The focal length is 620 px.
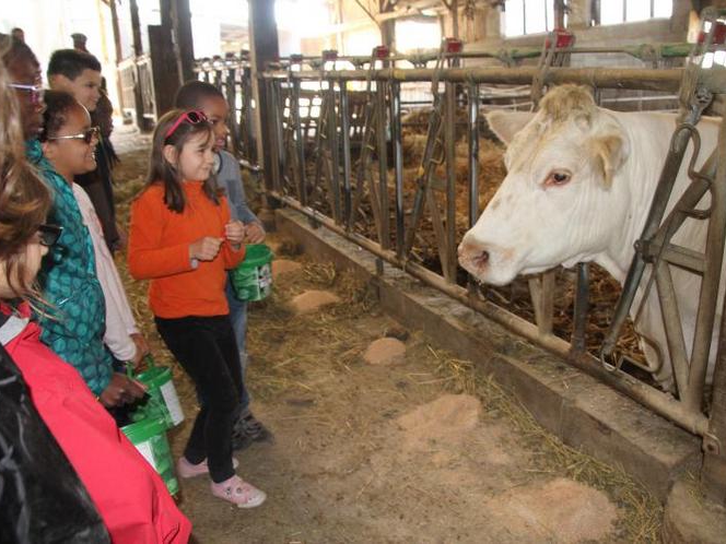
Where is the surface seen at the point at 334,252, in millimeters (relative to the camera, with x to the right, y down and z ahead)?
(-242, -161, 5249)

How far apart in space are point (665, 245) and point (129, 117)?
21.1 meters

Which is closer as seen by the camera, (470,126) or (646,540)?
(646,540)

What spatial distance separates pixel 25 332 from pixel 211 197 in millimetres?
1489

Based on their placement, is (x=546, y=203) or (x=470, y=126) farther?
(x=470, y=126)

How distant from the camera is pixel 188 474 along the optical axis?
8.76 feet

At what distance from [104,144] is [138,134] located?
12.5 metres

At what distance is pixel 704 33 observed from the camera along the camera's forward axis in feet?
5.81

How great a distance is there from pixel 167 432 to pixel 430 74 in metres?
2.24

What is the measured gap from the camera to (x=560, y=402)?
2658 millimetres

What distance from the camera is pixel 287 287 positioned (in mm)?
5066

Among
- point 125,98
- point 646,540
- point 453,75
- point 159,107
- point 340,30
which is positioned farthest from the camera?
point 340,30

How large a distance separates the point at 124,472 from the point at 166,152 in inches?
59.4

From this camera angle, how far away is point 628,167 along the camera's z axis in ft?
7.20

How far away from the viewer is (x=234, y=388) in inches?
94.0

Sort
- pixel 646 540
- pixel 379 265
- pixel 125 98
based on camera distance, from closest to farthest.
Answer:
pixel 646 540, pixel 379 265, pixel 125 98

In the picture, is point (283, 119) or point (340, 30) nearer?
point (283, 119)

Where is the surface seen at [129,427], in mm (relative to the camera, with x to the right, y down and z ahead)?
(-653, 436, 1760)

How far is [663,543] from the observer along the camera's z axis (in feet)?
6.66

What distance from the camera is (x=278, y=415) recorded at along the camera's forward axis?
323 cm

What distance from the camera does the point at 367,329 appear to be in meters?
4.17

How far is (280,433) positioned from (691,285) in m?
1.94

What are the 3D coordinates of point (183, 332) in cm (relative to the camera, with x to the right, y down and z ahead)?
(-67, 23, 235)
